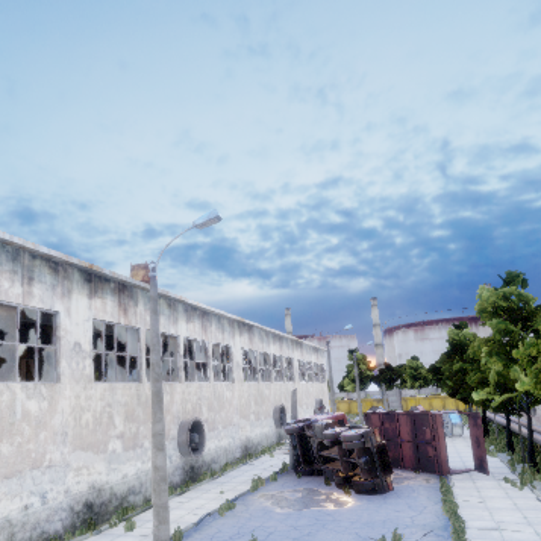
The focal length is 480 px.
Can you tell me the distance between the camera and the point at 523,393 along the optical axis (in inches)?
975

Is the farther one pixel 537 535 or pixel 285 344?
pixel 285 344

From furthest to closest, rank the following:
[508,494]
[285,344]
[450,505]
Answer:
[285,344], [508,494], [450,505]

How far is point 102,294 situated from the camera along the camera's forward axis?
19766 millimetres

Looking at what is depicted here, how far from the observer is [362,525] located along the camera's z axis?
16.6m

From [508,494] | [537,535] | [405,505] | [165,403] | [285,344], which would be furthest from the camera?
[285,344]

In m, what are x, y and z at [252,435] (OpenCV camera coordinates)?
(-1.51, 12.46, 35.20)

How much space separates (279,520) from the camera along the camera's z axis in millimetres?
17331

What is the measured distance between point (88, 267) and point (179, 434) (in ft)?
34.9

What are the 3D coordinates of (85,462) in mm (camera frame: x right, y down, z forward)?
(-7001, 7318, 16975)

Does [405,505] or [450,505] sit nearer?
[450,505]

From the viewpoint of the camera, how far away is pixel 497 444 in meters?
34.1

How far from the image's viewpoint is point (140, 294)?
22.8m

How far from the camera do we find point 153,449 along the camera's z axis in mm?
13865

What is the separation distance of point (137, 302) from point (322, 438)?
11725 mm

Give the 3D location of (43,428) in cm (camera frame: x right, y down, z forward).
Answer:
(-775, 540, 1521)

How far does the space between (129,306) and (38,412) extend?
7.34 meters

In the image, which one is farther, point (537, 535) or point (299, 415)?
point (299, 415)

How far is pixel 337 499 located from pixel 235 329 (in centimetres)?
1641

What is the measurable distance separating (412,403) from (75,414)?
68828mm

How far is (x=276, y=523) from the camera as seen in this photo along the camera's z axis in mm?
16929

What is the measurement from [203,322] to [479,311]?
600 inches

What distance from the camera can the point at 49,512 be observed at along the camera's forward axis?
1482 cm
